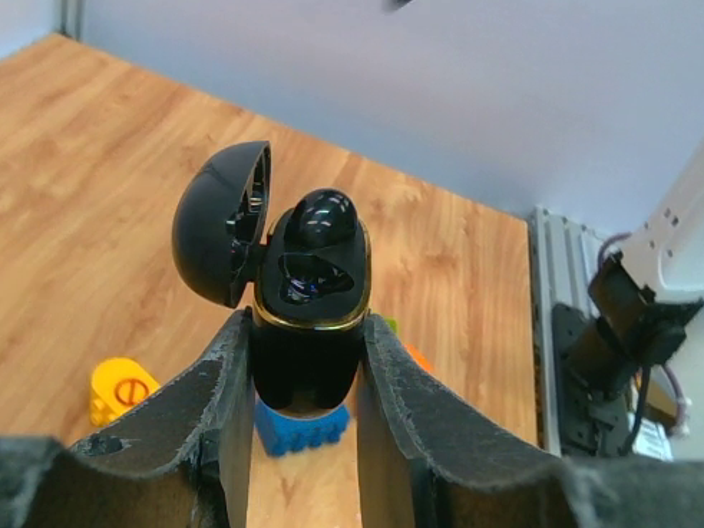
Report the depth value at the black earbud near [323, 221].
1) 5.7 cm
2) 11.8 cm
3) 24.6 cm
2) 11.8 cm
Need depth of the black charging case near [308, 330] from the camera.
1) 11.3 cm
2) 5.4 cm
1) 11.3 cm
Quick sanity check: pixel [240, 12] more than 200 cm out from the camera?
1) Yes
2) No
2) No
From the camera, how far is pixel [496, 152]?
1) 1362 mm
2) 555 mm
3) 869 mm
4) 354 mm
3) 869 mm
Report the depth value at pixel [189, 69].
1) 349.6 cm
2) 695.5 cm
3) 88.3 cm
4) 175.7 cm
3) 88.3 cm
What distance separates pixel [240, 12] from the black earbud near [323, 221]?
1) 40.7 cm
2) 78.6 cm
2) 78.6 cm
